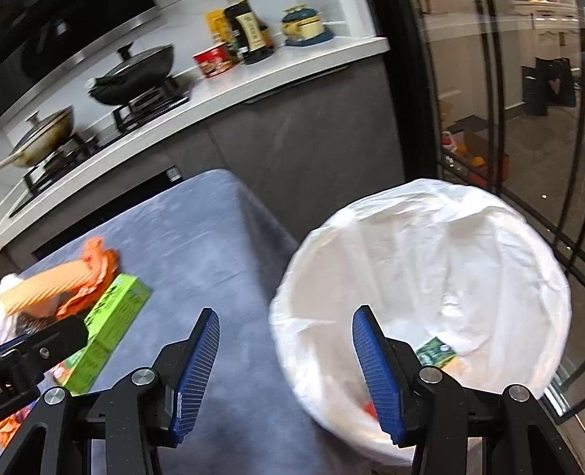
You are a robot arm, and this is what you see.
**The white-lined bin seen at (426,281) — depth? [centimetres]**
36.9 cm

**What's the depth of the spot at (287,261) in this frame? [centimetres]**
60.4 cm

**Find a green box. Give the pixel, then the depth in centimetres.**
(111,317), 28.3 cm

